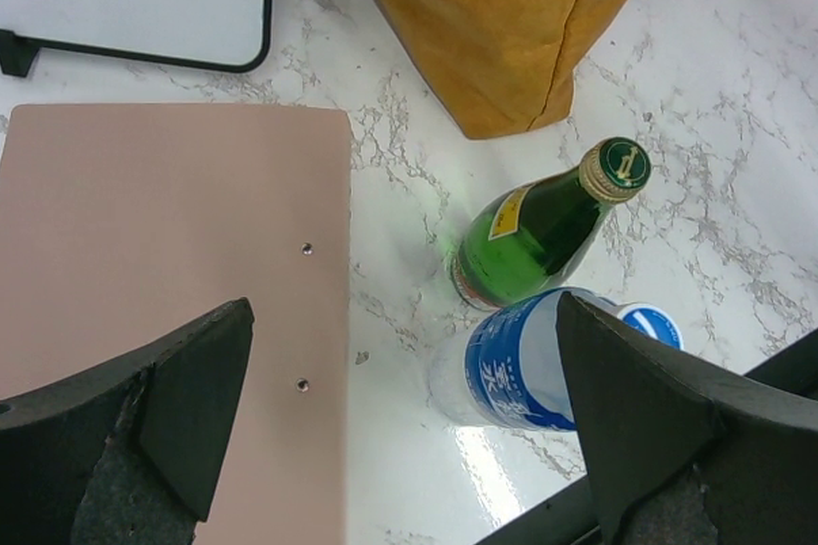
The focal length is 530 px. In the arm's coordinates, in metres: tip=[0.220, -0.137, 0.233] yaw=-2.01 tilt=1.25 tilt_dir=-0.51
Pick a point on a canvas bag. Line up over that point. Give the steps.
Canvas bag: at (498, 4)
Going straight down, the gripper lands at: (346, 387)
Gap right in the image ≈ 0.078 m
Gap up in the image ≈ 0.221 m
Image right, in the arm's axes = (cos(yaw), sin(yaw)) = (cos(-2.01), sin(-2.01)) = (-0.425, -0.905)
Image up, in the arm's axes = (-sin(yaw), cos(yaw)) = (0.905, -0.425)
Move = gap right × image right + gap up × image up = 0.078 × (-0.425, -0.905) + 0.221 × (0.905, -0.425) = (0.167, -0.165) m
New position = tip + move = (0.220, -0.137) + (0.167, -0.165) = (0.387, -0.302) m
Length of the move = √(0.167² + (-0.165)²) = 0.235 m
Lined up before the move (within 0.02 m)? 0.235 ≥ 0.02, so no
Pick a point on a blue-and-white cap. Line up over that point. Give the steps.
Blue-and-white cap: at (646, 317)
Going straight down, the gripper lands at: (346, 387)
Gap right in the image ≈ 0.089 m
Gap up in the image ≈ 0.005 m
Image right, in the arm's axes = (cos(yaw), sin(yaw)) = (cos(-2.01), sin(-2.01)) = (-0.425, -0.905)
Image up, in the arm's axes = (-sin(yaw), cos(yaw)) = (0.905, -0.425)
Move = gap right × image right + gap up × image up = 0.089 × (-0.425, -0.905) + 0.005 × (0.905, -0.425) = (-0.033, -0.083) m
New position = tip + move = (0.220, -0.137) + (-0.033, -0.083) = (0.187, -0.220) m
Length of the move = √((-0.033)² + (-0.083)²) = 0.089 m
Lined up before the move (within 0.02 m)? 0.089 ≥ 0.02, so no
